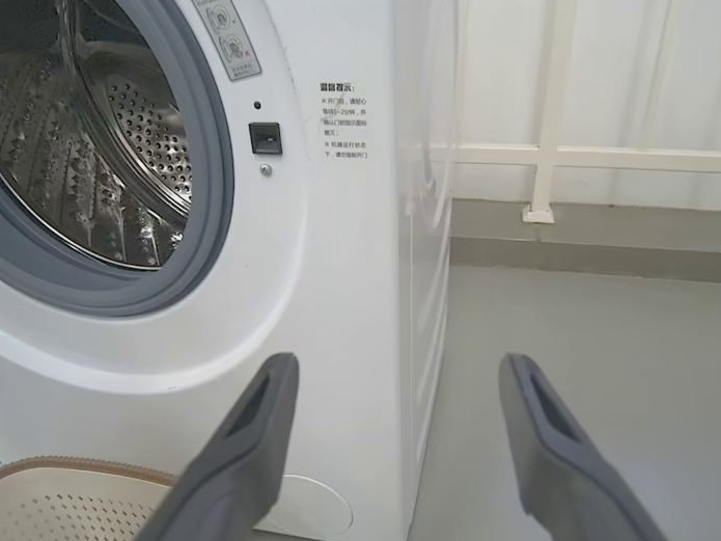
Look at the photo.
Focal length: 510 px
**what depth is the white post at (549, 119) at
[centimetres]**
102.1 cm

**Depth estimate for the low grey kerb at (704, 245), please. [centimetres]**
101.0 cm

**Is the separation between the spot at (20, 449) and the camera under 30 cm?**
no

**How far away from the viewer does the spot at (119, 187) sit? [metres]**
0.653 m

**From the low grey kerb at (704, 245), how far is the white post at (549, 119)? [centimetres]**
41.6 cm

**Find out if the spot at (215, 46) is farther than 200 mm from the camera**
yes

